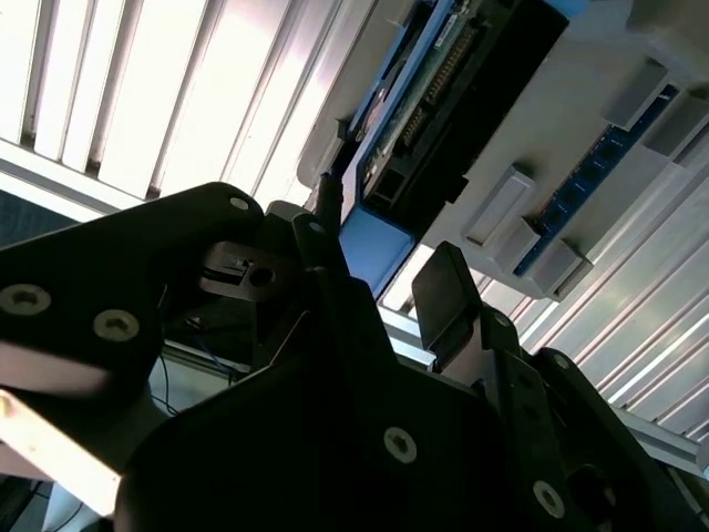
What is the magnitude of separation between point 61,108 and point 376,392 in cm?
28.9

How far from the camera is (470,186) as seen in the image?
281mm

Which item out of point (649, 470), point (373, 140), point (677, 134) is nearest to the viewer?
point (649, 470)

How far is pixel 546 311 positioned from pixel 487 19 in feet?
0.919

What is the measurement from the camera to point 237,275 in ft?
0.329

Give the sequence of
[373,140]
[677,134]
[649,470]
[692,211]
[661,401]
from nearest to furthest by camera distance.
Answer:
[649,470], [373,140], [677,134], [692,211], [661,401]

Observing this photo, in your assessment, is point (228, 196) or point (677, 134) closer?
point (228, 196)

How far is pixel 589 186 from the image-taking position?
0.259 meters

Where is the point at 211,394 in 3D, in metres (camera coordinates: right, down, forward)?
(-0.440, 0.404, 1.354)

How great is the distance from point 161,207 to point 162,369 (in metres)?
1.359

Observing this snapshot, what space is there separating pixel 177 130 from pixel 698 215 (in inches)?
13.90

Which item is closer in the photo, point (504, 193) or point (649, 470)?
point (649, 470)

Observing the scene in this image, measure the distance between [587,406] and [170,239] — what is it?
0.098 meters

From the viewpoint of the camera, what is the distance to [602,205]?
290mm

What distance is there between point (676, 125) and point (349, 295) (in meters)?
0.265

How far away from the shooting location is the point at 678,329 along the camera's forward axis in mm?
350

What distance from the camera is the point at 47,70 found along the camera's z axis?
0.253m

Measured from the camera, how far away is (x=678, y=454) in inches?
16.73

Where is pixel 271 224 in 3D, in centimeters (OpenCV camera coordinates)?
(-2.0, -1.0, 11.0)

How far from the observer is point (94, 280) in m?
0.070

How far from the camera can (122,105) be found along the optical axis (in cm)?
26.3

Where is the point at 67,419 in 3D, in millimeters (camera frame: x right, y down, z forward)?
(-40, 22, 61)

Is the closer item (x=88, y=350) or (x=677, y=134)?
(x=88, y=350)
